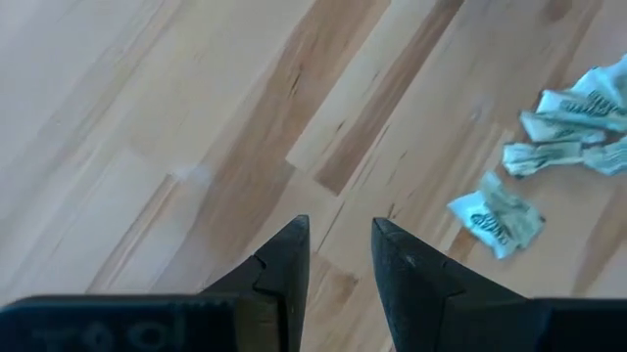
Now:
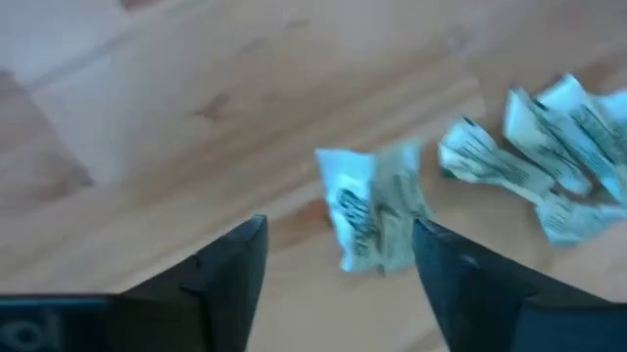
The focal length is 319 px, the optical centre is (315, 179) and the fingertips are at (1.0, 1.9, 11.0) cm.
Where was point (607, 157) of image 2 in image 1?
[599, 115]
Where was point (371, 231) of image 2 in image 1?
[501, 228]
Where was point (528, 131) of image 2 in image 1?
[543, 130]
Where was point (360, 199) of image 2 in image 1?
[484, 215]
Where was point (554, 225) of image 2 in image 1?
[603, 165]
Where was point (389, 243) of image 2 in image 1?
[514, 230]
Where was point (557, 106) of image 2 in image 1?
[549, 108]
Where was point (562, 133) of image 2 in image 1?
[563, 119]
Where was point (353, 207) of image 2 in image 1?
[484, 221]
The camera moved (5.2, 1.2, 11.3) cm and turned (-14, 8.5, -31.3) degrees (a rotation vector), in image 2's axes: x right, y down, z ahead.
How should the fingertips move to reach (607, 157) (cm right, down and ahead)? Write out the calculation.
Match in image 1: (599, 115)
Lens distortion: small
With the camera's turn undone = (599, 115) rotated by (14, -8.5, 31.3) degrees = (542, 181)
Parallax in x = 542 − 607 = -65 px
Pixels from centre = 542 − 315 = 227 px
Depth = (focal length × move right − pixels from centre × move ahead) / parallax = (319 × 5.2 − 227 × 11.3) / (-65) = (1658.8 − 2565.1) / (-65) = -906.3 / (-65) = 13.9 cm
Right of the camera ≈ 12.9 cm
Down from the camera ≈ -1.0 cm
From the fingertips = (right, down, depth) − fingertips = (12.9, -1.0, 13.9) − (1.0, 1.9, 11.0) = (11.9, -2.9, 2.9) cm
Between the fingers? no
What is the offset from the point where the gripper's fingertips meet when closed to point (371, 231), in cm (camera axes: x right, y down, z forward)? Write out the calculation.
Match in image 1: (501, 228)
Lens distortion: small
With the camera's turn undone = (501, 228) rotated by (14, -8.5, 31.3) degrees = (412, 221)
Parallax in x = 412 − 371 = 41 px
Pixels from centre = 412 − 315 = 97 px
Depth = (focal length × move right − pixels from centre × move ahead) / parallax = (319 × 5.2 − 97 × 11.3) / 41 = (1658.8 − 1096.1) / 41 = 562.7 / 41 = 13.7 cm
Right of the camera = (x − centre x) × depth / focal length = (371 − 315) × 13.7 / 319 = 2.4 cm
Down from the camera = (y − centre y) × depth / focal length = (231 − 179) × 13.7 / 319 = 2.2 cm
From the fingertips = (right, down, depth) − fingertips = (2.4, 2.2, 13.7) − (1.0, 1.9, 11.0) = (1.4, 0.3, 2.7) cm
Between the fingers? no
